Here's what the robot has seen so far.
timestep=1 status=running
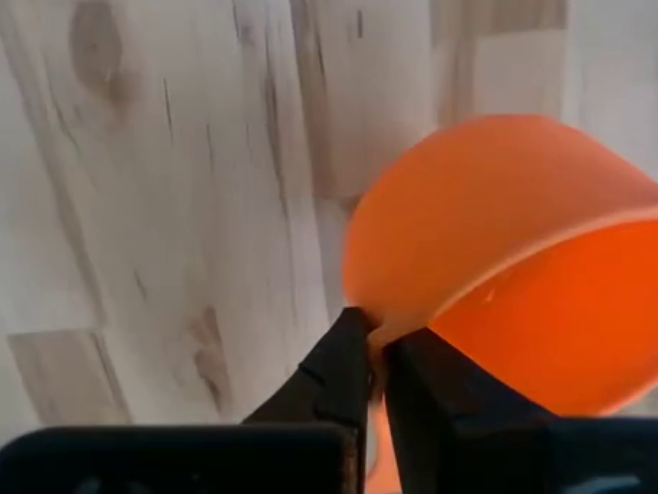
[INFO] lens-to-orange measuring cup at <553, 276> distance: 5.4 in
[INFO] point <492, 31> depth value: 6.0 in
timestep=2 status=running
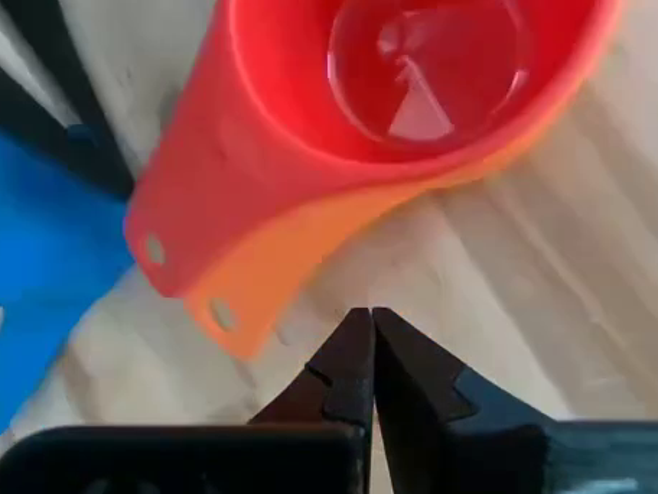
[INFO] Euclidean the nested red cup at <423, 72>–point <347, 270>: 2.7 in
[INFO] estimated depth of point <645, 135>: 5.0 in
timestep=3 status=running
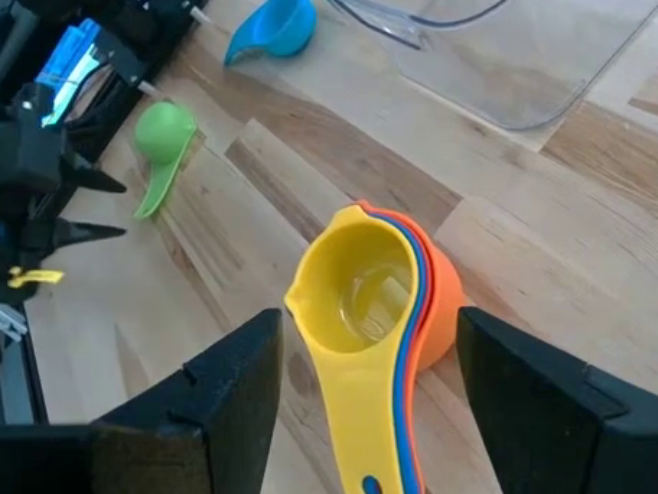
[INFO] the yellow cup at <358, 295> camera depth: 10.7 in
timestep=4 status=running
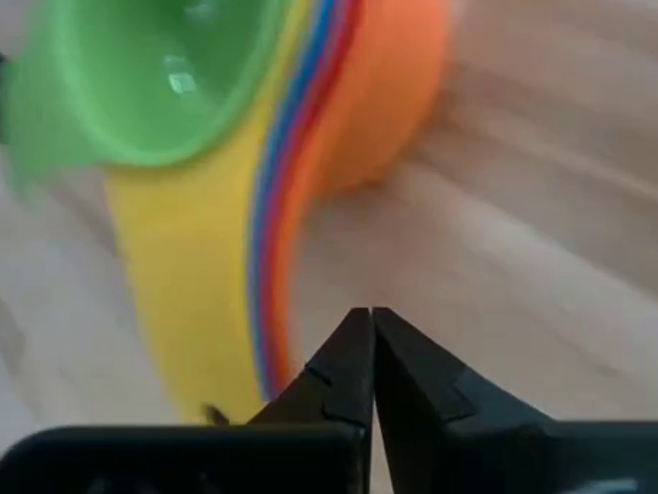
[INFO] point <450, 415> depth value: 2.4 in
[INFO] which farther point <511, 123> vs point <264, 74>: point <511, 123>
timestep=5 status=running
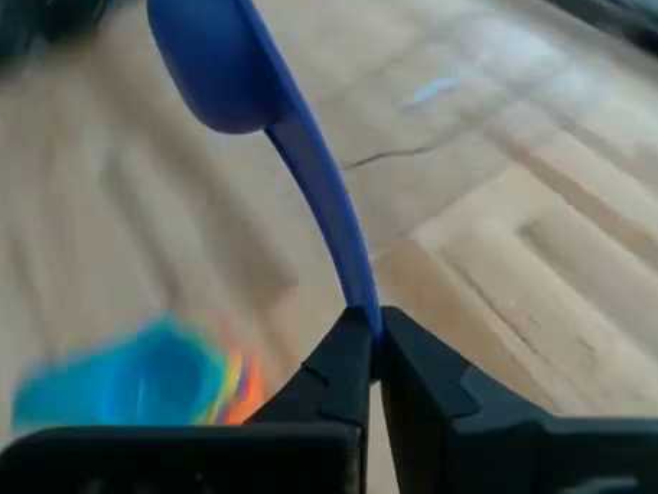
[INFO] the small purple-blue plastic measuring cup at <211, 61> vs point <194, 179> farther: point <194, 179>
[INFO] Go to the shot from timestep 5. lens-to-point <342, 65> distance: 16.9 in
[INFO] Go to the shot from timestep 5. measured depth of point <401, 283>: 12.4 in
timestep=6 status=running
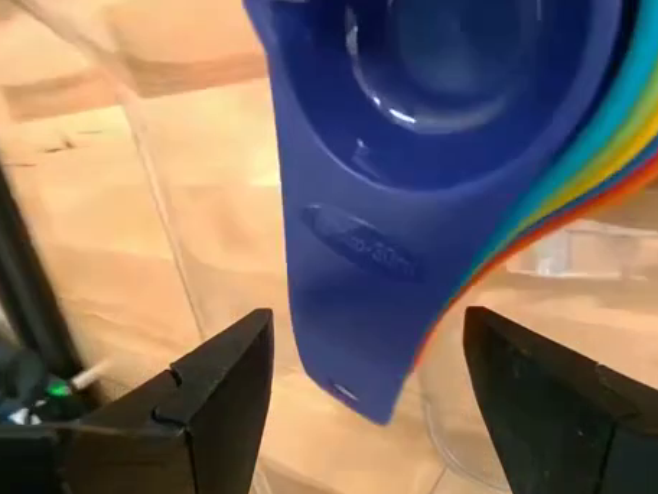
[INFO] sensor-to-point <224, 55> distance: 7.6 in
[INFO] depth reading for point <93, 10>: 9.1 in
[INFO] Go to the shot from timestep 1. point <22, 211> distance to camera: 6.8 in
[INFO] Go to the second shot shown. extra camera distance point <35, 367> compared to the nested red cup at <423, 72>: 2.5 in
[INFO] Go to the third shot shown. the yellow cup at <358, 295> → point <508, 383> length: 7.5 in
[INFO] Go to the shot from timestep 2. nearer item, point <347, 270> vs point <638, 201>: point <638, 201>
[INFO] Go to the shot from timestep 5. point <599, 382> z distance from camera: 10.2 in
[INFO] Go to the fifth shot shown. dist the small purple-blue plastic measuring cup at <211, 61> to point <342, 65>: 14.0 in
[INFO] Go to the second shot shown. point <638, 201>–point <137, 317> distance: 7.2 in
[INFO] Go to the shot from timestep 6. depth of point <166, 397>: 2.5 in
